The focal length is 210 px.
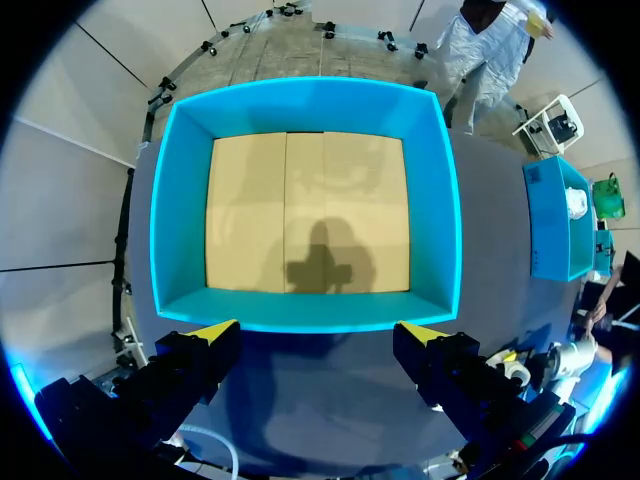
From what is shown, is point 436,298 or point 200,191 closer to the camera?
point 436,298

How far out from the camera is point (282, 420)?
13.54 inches

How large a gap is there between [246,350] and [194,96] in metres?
0.430

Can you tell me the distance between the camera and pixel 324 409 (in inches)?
13.56

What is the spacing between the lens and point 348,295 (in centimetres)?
32.9

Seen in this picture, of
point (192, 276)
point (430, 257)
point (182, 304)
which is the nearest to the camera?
point (182, 304)

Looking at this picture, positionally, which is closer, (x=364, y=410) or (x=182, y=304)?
(x=182, y=304)

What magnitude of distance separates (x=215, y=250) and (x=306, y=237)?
0.161 m

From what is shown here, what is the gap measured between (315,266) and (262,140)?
0.240 meters

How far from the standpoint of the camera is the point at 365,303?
284 millimetres

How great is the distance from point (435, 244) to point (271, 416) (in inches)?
18.40

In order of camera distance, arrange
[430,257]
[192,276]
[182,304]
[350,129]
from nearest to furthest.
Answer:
[182,304]
[430,257]
[192,276]
[350,129]

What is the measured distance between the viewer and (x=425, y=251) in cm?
28.6

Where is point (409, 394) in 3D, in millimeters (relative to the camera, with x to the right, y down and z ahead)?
(199, 326, 345)

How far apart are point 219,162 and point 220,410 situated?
541mm

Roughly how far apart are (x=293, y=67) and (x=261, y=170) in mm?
1363

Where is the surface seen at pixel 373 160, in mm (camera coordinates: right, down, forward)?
(96, -146, 338)

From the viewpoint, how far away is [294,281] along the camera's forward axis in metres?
0.338

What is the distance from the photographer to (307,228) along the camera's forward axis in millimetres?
340

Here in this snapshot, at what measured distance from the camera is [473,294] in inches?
13.62

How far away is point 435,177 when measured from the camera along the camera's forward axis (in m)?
0.242

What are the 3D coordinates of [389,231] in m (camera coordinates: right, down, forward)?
(0.119, -0.022, 0.340)
